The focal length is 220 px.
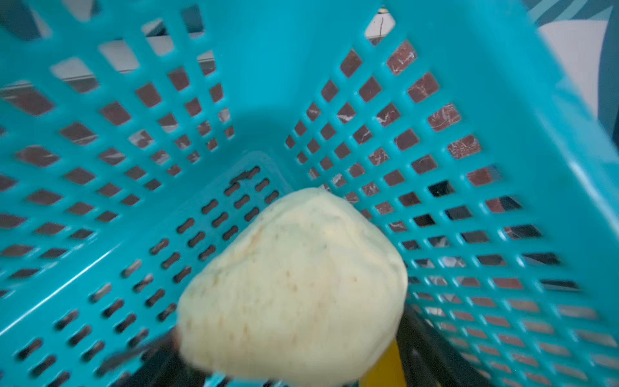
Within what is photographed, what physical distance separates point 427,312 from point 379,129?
105mm

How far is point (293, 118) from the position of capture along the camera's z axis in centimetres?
10.9

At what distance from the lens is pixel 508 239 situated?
0.076 m

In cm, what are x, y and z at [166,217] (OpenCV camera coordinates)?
(-7.4, 1.4, 11.7)

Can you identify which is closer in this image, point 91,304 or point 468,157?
point 468,157

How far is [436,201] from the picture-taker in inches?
3.34

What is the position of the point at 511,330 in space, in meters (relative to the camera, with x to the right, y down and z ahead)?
(0.091, 0.057, 0.096)

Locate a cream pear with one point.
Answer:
(291, 288)

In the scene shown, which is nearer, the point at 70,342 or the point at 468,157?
the point at 468,157

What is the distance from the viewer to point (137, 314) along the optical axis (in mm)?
110

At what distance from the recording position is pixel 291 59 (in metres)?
0.084

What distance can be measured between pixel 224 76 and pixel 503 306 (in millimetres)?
143

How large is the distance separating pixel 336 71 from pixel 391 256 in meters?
0.069

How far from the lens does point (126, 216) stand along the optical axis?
105 mm

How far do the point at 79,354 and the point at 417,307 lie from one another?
0.571 ft

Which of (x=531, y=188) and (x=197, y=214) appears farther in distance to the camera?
(x=197, y=214)

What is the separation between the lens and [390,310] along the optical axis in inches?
2.94

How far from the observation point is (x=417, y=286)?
117 mm
